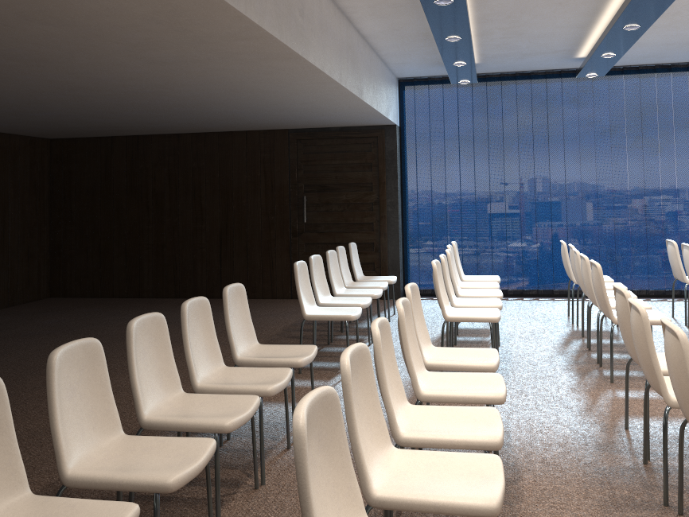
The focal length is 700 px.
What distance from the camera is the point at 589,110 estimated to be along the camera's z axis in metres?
9.35

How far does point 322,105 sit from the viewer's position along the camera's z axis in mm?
7511

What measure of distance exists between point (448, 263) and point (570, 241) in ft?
10.9

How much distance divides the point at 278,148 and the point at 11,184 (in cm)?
383

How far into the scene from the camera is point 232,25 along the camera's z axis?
3.92 m

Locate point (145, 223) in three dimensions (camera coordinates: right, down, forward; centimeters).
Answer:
(-299, -53, 1060)

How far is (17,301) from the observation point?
10310 mm

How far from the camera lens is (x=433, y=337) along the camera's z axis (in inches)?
286

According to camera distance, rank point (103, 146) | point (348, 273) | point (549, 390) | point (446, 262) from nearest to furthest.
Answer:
point (549, 390) < point (446, 262) < point (348, 273) < point (103, 146)

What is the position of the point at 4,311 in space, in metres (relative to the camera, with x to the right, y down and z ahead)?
(-4.62, 0.70, 9.76)

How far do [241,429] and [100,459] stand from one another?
181cm

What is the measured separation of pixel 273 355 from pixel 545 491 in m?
1.83

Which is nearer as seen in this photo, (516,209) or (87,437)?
(87,437)

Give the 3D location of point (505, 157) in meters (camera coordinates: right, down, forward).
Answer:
(2.25, -1.40, 9.62)

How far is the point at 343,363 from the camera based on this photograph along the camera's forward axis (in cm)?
245

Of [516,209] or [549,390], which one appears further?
[516,209]

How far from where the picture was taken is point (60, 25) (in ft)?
12.7

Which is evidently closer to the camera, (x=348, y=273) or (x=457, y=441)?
(x=457, y=441)

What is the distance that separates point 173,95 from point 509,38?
365cm

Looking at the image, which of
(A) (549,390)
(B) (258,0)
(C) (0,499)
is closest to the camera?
(C) (0,499)

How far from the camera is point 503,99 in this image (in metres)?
9.55

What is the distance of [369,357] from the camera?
9.03 ft

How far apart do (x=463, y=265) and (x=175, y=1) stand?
7070 mm
